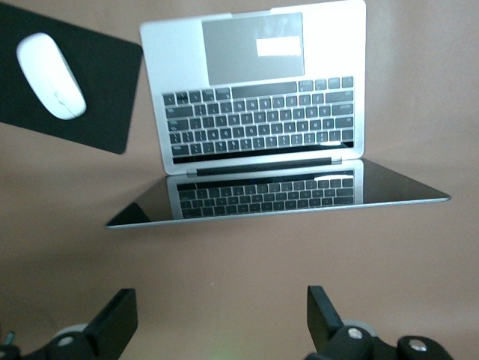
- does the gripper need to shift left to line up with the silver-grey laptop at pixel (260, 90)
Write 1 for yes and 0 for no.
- 0
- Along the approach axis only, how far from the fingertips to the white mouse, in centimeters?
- approx. 24.3 cm
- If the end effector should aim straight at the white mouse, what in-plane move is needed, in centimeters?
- left by 25.9 cm and up by 20.1 cm
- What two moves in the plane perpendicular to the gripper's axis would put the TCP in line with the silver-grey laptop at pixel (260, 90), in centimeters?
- right by 3.6 cm and up by 17.1 cm
